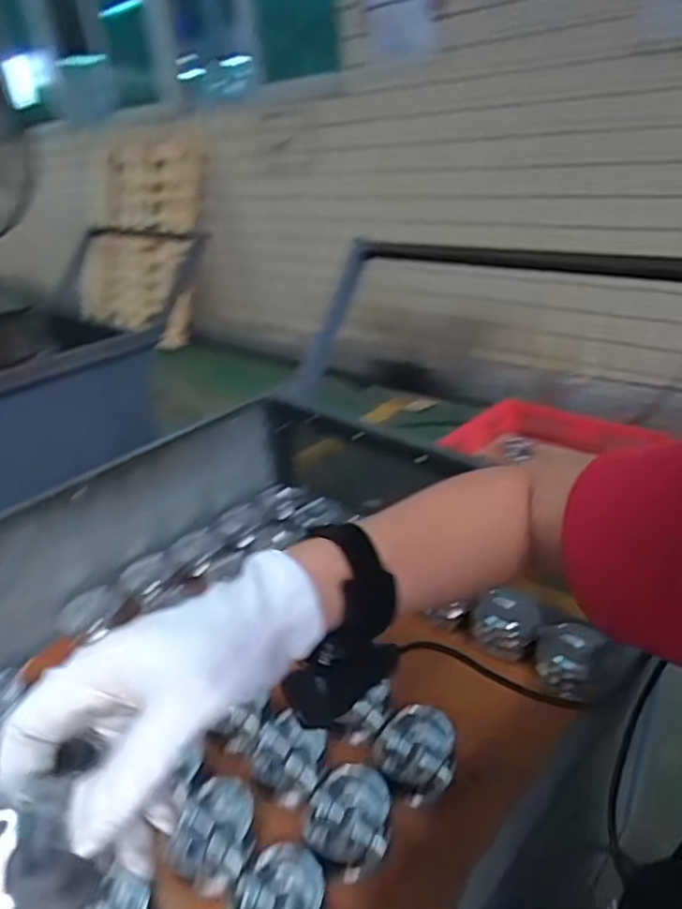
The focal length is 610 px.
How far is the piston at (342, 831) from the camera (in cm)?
58.8
